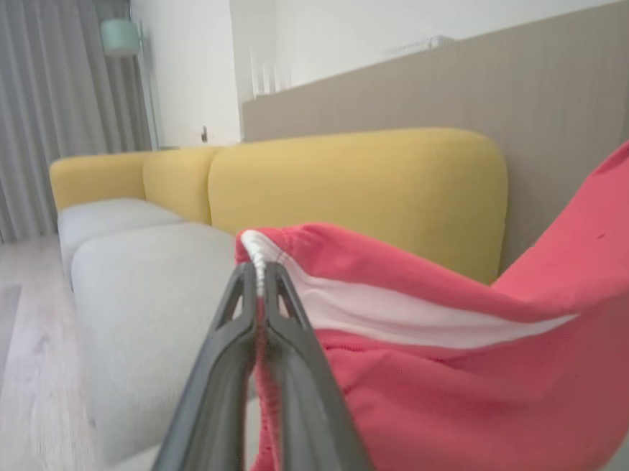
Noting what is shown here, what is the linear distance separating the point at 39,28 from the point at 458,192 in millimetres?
3471

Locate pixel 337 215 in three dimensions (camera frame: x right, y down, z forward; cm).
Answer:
(5.4, -4.9, 90.2)

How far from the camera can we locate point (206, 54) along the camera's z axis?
77.09 inches

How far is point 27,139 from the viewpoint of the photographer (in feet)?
8.502

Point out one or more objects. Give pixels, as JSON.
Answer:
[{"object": "garment", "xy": [481, 374]}]

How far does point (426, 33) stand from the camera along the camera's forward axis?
1.270 metres

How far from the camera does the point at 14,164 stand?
8.385ft

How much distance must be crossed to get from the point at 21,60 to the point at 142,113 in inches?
40.02

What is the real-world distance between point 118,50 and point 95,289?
8.256 ft

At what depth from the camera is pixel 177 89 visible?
242.8cm

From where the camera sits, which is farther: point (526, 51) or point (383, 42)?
point (383, 42)

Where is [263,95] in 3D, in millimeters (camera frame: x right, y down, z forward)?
(-240, -653, 1636)

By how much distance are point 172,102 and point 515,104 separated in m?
2.380

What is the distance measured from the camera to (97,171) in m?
2.258

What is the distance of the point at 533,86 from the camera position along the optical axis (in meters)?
0.825

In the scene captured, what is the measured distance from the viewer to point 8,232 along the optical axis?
2.593 m

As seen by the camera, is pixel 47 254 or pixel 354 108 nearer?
pixel 354 108

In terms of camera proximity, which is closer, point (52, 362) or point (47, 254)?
point (52, 362)
